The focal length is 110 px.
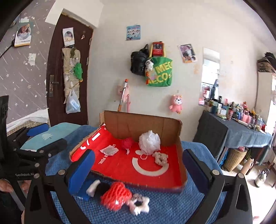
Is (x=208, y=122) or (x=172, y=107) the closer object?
(x=208, y=122)

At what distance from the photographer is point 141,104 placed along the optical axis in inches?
57.67

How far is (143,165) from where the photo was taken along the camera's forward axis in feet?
1.151

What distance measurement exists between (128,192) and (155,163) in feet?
0.605

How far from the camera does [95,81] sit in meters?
1.499

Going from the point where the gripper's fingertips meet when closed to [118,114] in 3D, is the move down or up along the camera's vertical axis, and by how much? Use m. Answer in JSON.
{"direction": "up", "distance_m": 0.061}

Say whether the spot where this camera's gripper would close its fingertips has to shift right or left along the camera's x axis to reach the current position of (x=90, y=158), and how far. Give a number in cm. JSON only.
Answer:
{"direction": "left", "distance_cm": 5.0}

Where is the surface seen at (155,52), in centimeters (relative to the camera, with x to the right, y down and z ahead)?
(20.9, -83.7, 111.8)

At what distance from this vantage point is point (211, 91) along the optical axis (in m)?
1.203

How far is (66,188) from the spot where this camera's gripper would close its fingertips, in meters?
0.097

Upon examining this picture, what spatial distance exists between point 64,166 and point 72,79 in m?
1.266

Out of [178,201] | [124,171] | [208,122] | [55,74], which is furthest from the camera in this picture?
[208,122]

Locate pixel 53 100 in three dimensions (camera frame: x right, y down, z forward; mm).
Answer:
(-1000, -228, 939)

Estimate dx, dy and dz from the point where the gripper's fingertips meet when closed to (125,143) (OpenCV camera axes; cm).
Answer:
(-5.5, 6.2, 29.5)

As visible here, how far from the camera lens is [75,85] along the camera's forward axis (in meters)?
1.220

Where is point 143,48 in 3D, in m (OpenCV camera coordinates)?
(0.074, -0.982, 1.207)

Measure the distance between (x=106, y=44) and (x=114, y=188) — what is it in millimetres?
1752

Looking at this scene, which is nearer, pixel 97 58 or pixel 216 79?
pixel 216 79

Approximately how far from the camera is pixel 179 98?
1.287m

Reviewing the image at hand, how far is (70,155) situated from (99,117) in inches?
9.03

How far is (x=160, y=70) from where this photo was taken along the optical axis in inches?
44.40

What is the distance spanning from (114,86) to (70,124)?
98.2 centimetres

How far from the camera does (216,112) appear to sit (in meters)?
1.136

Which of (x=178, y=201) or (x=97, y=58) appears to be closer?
(x=178, y=201)

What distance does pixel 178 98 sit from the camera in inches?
50.49

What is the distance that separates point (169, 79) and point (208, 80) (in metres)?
0.608

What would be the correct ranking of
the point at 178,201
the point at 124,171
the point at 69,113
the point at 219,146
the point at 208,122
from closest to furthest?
the point at 178,201
the point at 124,171
the point at 219,146
the point at 208,122
the point at 69,113
